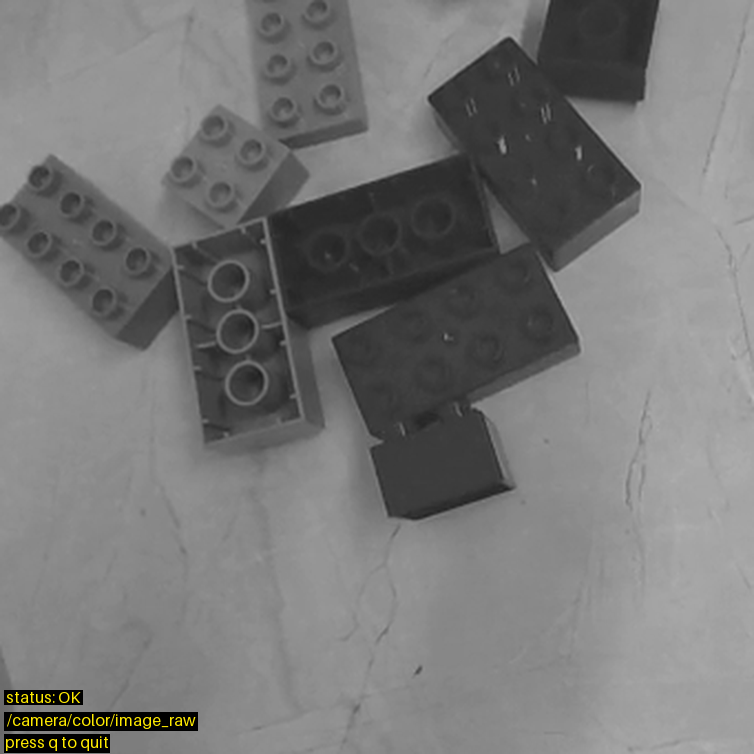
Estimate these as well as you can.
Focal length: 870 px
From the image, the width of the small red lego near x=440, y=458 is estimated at 2 cm.
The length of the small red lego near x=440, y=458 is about 3 cm.
